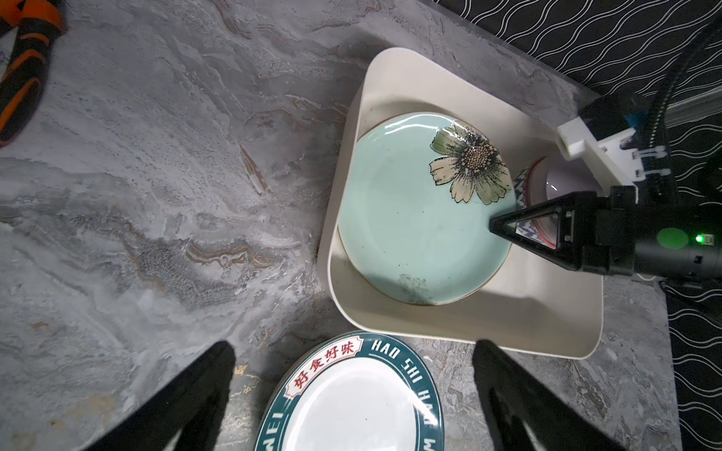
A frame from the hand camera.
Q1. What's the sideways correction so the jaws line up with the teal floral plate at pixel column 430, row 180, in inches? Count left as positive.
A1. -3

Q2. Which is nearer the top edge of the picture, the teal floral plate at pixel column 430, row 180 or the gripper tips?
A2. the teal floral plate at pixel column 430, row 180

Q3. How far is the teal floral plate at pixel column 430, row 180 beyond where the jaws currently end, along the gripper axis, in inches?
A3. 8

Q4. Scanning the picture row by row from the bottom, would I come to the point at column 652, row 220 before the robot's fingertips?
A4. no

